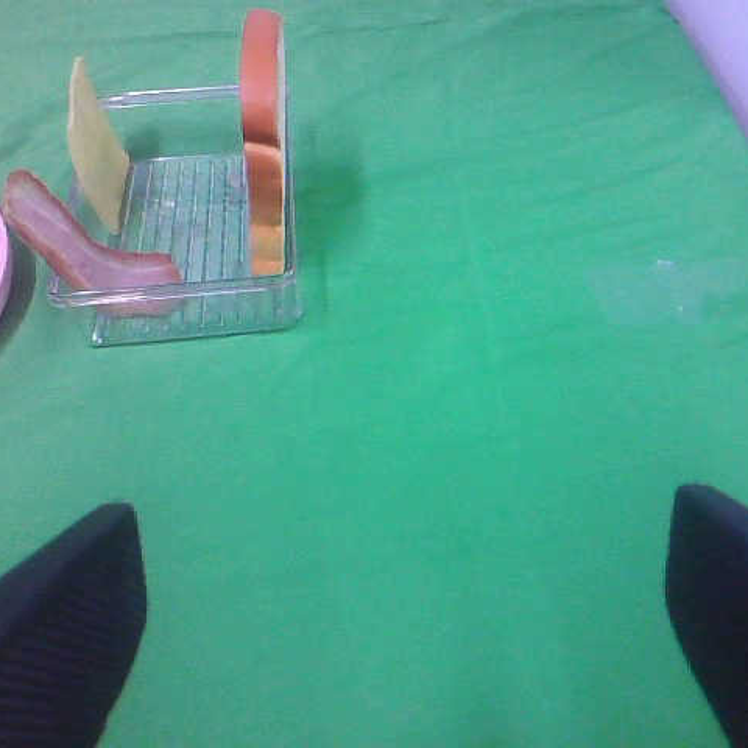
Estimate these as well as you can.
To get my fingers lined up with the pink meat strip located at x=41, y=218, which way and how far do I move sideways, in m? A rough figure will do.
left 0.18
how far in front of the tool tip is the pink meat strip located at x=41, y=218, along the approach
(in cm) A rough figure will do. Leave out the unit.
32
